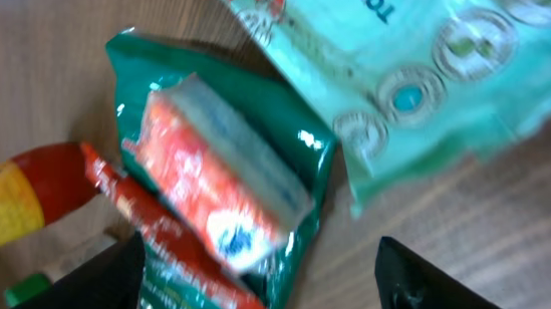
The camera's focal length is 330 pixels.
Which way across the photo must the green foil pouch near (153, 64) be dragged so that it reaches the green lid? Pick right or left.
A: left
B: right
A: left
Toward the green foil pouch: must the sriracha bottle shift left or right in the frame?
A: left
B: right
B: right
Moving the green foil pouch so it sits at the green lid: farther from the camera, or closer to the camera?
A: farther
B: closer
A: farther
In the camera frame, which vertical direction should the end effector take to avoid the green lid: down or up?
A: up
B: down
A: up
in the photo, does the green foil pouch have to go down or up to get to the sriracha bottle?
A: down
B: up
A: down
